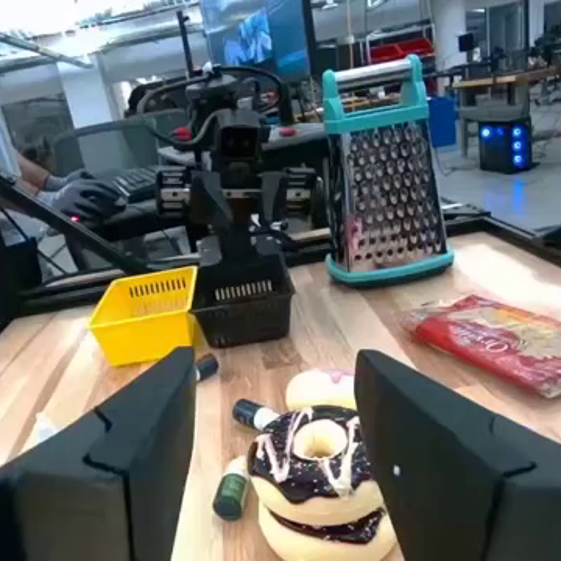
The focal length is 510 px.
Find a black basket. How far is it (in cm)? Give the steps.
Position in the image: (240, 310)
Edge pixels: (194, 312), (291, 296)
Apparent size = sqrt((291 - 194)^2 + (312 - 296)^2) = 98 px
True size ≈ 10.1 cm
Distance = focal length * true size / apparent size = 510 * 10.1 / 98 = 52.6 cm
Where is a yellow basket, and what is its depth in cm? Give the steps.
Position in the image: (141, 320)
Edge pixels: (89, 327), (189, 310)
Apparent size = sqrt((189 - 89)^2 + (327 - 310)^2) = 101 px
True size ≈ 10.4 cm
Distance = focal length * true size / apparent size = 510 * 10.4 / 101 = 52.5 cm
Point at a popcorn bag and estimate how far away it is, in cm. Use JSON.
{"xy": [546, 356], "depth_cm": 39.5}
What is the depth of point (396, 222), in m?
0.616
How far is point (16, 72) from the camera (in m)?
4.586
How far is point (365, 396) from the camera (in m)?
0.098
